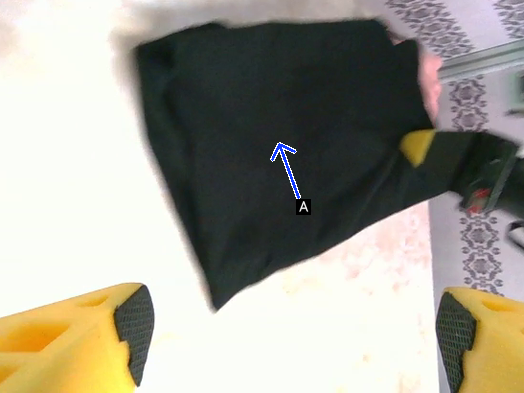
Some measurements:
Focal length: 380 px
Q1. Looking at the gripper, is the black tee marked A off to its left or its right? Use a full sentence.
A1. To line up with the black tee marked A, the gripper must shift left.

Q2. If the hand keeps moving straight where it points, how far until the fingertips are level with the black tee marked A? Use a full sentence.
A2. The fingertips would draw level with the black tee marked A after a forward move of 24.8 cm.

